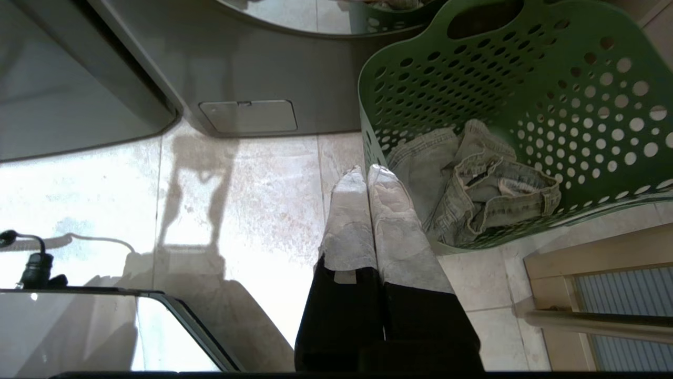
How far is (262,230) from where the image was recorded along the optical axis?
0.654 metres

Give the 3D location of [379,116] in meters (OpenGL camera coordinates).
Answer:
(0.067, 0.115, -0.538)

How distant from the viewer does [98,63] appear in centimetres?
50.8

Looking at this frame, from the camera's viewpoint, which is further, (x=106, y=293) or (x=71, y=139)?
(x=71, y=139)

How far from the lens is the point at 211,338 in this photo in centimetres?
41.6

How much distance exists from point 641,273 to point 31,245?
0.976 m

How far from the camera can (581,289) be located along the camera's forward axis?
1.635 ft

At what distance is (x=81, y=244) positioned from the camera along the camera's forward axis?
2.129 feet

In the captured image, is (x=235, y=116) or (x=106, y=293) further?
(x=235, y=116)

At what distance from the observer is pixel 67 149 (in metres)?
0.677

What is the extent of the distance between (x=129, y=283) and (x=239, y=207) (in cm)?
24.2

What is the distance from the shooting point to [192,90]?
54.1 centimetres

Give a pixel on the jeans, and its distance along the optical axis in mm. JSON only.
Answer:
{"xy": [483, 181], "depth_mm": 610}

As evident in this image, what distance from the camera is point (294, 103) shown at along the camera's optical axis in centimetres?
58.7

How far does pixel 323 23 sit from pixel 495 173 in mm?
400

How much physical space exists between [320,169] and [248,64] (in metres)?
0.263

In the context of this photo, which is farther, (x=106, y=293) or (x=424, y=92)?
(x=424, y=92)

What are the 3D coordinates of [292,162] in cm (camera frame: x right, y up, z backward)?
(-9.1, 5.4, -69.7)
